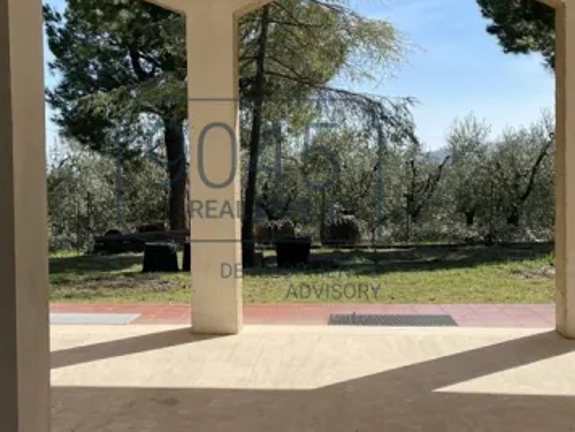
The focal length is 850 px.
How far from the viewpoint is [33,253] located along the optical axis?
281cm

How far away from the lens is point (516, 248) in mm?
14403

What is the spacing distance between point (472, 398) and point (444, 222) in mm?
9420

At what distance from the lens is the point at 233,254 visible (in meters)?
7.15

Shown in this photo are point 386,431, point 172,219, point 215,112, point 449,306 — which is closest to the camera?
point 386,431

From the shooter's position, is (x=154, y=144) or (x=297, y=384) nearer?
(x=297, y=384)

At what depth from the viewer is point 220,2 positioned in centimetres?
704

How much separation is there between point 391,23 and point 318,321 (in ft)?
19.7

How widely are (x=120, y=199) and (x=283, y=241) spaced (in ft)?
13.8

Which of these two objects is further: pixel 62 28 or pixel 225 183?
pixel 62 28

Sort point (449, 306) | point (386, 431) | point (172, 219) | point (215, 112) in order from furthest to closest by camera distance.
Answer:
point (172, 219) → point (449, 306) → point (215, 112) → point (386, 431)

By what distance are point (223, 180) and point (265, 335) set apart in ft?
4.49

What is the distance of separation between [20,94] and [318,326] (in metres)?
5.63

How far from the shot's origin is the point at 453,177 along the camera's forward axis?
1463cm

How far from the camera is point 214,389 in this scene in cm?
555

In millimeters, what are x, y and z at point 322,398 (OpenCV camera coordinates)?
(214, 1145, 5349)

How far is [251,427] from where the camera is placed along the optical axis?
4.72 meters

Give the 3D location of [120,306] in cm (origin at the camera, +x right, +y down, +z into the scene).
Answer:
(-189, 102, 948)

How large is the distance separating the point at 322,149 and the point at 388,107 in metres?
1.27

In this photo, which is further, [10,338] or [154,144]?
[154,144]

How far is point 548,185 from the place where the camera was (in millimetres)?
14823

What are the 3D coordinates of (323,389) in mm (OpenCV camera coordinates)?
(234, 1132, 5585)

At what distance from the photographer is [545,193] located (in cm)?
1478
